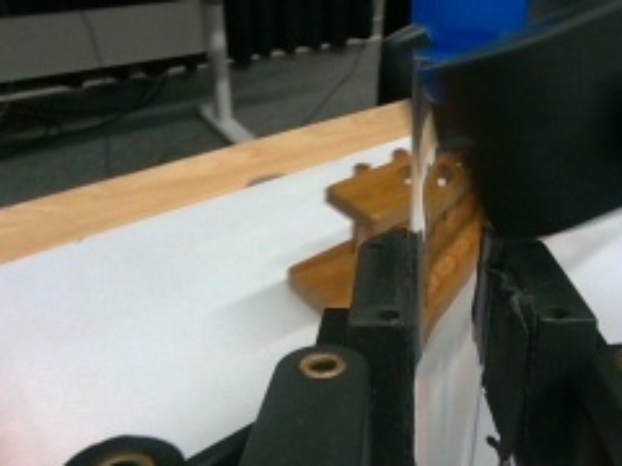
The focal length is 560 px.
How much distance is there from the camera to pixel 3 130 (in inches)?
73.85

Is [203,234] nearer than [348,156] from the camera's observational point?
Yes

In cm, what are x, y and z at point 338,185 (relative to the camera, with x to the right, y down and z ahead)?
(1.4, -2.3, 27.2)

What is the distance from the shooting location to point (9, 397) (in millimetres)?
279

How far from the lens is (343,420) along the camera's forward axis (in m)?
0.060

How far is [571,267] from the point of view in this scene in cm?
35.3

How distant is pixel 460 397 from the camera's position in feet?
0.280

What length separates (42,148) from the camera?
1.794 m

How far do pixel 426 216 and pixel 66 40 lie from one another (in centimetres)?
173.2

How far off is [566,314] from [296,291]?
0.270 meters

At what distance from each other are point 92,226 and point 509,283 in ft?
1.295

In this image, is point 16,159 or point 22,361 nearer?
point 22,361

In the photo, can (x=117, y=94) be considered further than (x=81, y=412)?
Yes

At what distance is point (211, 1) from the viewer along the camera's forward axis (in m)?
1.691

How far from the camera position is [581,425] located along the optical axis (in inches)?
2.70

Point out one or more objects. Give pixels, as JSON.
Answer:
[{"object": "clear tube", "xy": [441, 425]}]

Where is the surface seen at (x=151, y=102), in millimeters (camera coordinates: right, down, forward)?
(-543, -454, 2088)

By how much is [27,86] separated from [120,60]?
1.602 feet
